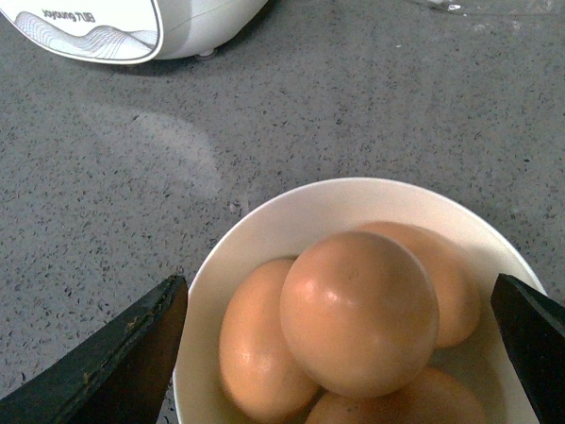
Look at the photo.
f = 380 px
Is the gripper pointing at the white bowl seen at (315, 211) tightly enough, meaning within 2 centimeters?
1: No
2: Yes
2
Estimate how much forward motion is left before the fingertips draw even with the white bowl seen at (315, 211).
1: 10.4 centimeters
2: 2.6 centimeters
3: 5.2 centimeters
3
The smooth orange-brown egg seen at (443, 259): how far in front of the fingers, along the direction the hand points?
2.7 centimeters
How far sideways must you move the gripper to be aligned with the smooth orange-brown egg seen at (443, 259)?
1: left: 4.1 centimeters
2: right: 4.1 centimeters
2
